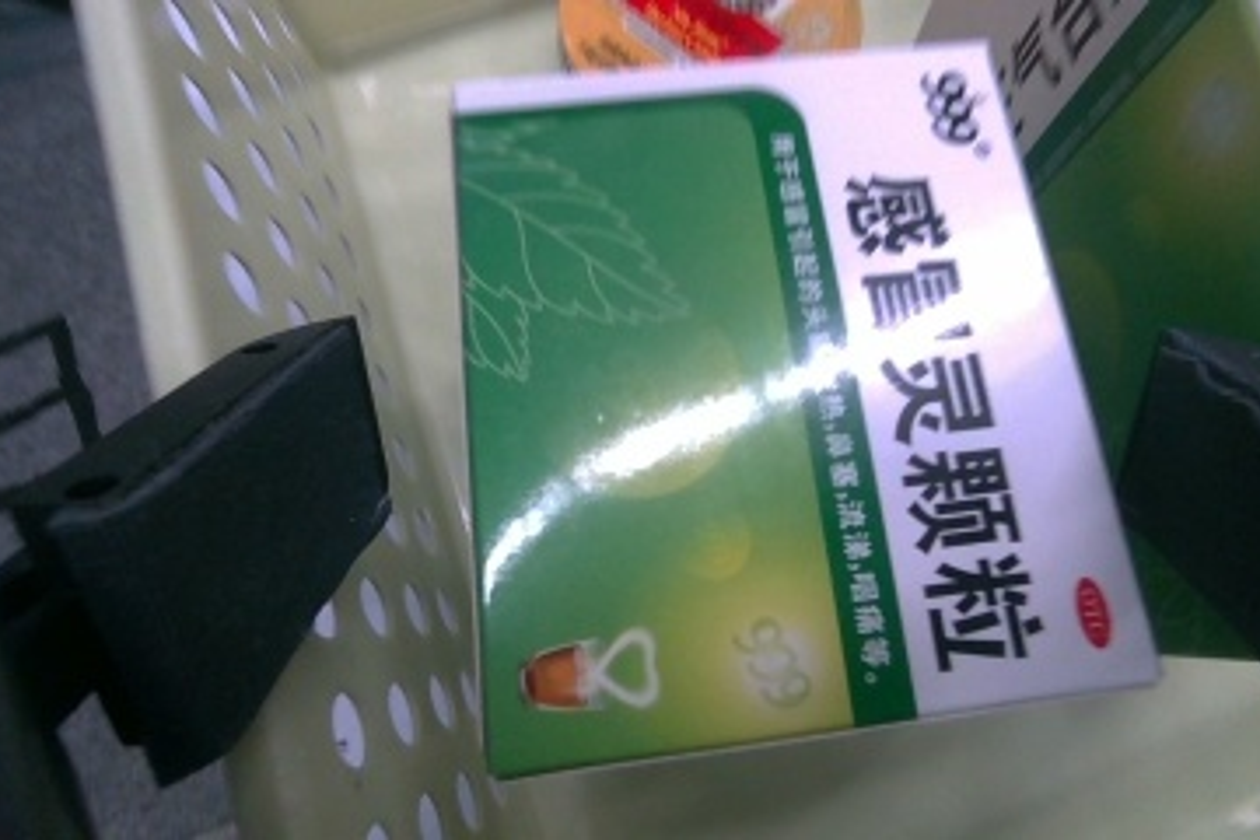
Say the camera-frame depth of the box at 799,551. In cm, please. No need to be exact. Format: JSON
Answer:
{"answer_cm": 9}
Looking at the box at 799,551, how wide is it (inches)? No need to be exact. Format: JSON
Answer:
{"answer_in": 3}
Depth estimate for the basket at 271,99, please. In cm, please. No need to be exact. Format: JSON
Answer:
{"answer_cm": 14}
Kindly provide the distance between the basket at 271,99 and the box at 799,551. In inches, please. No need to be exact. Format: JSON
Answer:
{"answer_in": 5}
